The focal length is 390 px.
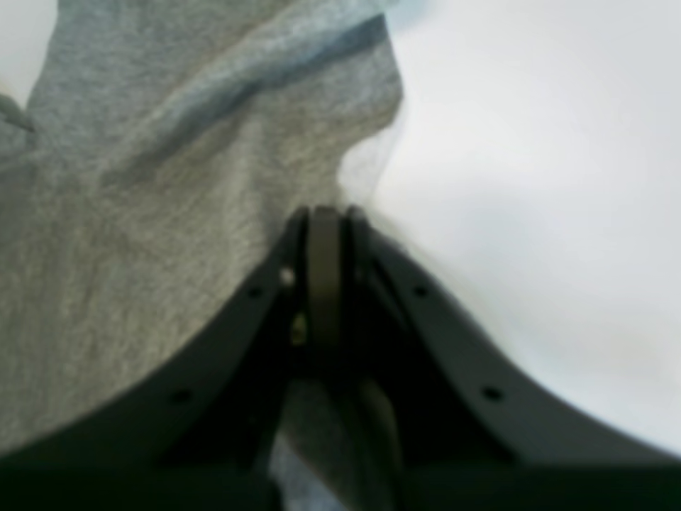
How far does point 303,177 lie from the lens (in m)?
0.133

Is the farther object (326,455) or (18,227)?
(18,227)

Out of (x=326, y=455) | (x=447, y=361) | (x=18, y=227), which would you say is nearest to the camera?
(x=447, y=361)

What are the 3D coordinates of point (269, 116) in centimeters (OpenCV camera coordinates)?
(-2.5, -5.0, 13.9)

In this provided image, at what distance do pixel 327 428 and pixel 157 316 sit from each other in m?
0.074

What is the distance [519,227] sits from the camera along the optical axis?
0.120 meters

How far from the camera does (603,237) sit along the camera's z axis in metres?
0.113

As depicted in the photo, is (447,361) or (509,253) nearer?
(447,361)

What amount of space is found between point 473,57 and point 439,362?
0.359ft

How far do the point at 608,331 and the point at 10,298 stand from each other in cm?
21.4

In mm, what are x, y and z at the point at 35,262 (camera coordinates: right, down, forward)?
(-123, 3, 156)

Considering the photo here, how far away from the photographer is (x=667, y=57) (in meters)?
0.113

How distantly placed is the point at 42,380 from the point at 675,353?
210 millimetres

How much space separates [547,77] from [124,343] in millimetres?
171

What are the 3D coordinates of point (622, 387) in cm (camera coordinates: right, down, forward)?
(7.8, 3.7, 10.8)

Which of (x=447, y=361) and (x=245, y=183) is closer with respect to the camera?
(x=447, y=361)

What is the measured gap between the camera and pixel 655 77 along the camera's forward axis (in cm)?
11.4

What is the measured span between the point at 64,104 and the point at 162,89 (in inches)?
1.79

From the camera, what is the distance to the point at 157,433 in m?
0.051

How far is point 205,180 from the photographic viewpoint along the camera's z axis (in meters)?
0.145

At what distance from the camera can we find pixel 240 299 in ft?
0.271

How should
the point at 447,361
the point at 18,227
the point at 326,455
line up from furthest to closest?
the point at 18,227
the point at 326,455
the point at 447,361

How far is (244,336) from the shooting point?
0.234 feet
